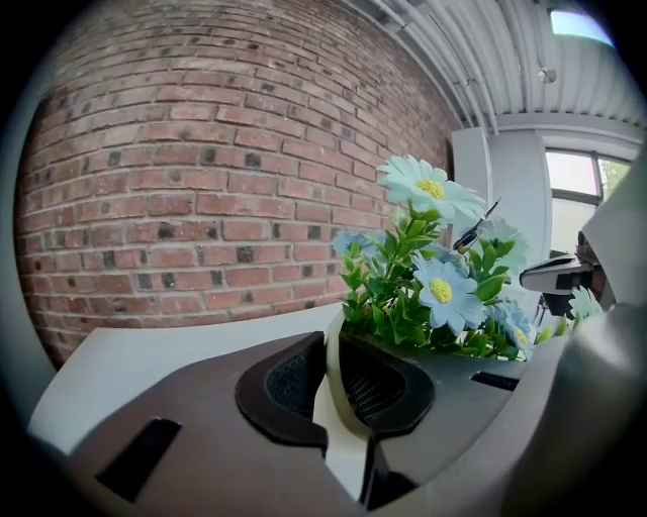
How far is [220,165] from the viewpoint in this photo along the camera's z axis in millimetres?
279

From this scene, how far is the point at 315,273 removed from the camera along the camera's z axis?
47.6 cm

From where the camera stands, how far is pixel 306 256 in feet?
1.471

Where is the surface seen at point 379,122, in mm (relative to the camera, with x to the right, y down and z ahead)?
(219, -566, 493)

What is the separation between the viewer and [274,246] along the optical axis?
0.391 meters

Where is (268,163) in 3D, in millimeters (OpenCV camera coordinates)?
(-147, -241, 336)

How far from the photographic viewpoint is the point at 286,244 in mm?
408

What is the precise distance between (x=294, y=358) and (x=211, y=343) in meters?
0.331

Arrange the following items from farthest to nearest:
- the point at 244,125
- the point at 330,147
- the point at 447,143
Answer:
the point at 447,143 → the point at 330,147 → the point at 244,125

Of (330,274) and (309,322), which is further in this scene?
(330,274)

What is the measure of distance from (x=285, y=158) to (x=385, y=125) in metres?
0.500

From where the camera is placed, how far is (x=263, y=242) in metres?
0.373

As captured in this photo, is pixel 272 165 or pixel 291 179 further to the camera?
pixel 291 179

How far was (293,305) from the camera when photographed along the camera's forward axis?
1.494ft

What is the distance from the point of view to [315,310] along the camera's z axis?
1.500 ft

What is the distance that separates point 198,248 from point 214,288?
10.4 cm

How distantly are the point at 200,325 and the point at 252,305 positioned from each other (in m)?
0.152

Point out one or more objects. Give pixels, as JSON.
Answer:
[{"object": "flowers", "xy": [432, 279]}]
